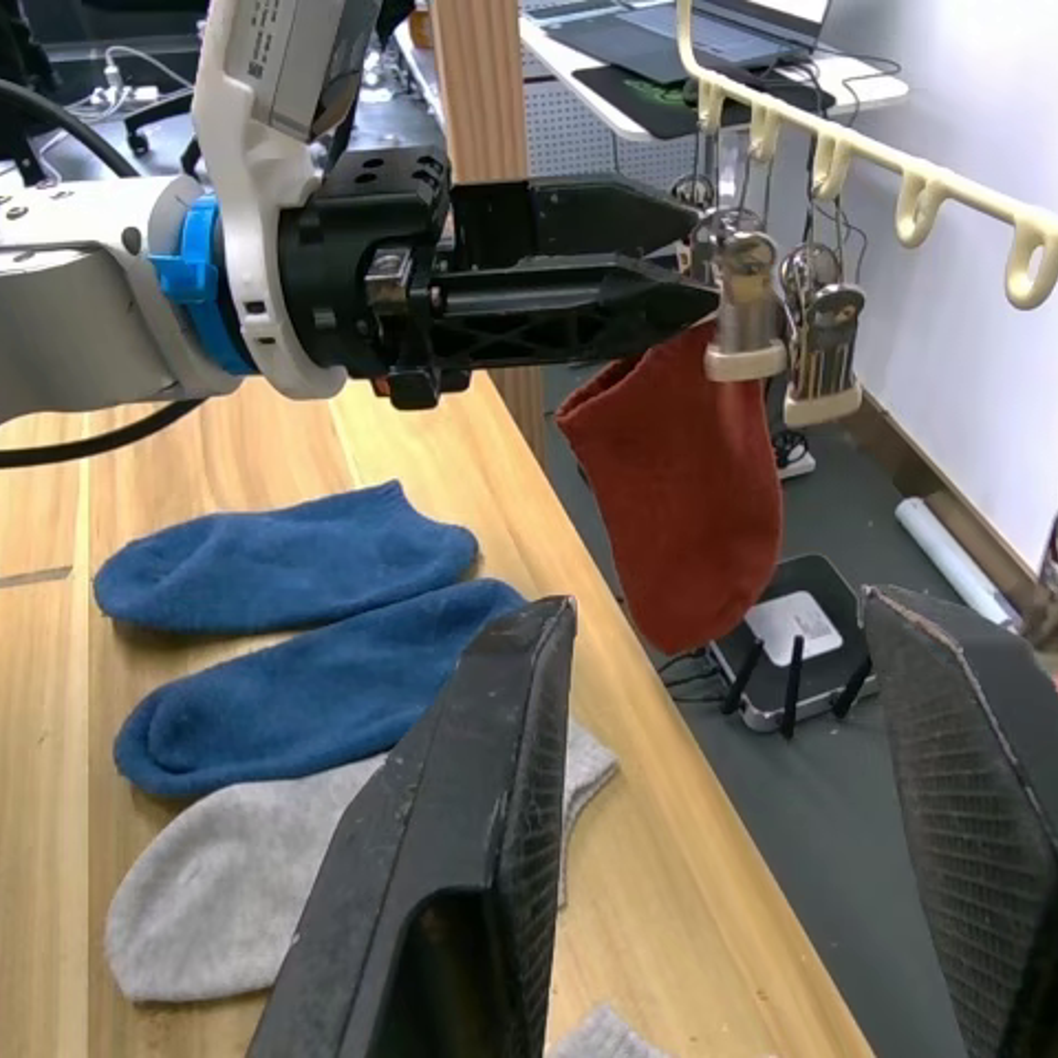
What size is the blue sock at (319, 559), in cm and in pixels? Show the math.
True span ≈ 17.8 cm
Opposite edges: (98, 600), (467, 532)
Span in the image = √((467 - 98)² + (600 - 532)²) = 375 px
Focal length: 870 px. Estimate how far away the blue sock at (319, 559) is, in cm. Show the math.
Depth = focal length · true span / span in the image = 870 · 17.8 / 375 = 41.3 cm
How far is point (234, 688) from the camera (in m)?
0.381
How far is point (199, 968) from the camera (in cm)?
30.1
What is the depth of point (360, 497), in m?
0.484
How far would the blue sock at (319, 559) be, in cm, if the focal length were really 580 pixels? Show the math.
Depth = focal length · true span / span in the image = 580 · 17.8 / 375 = 27.5 cm
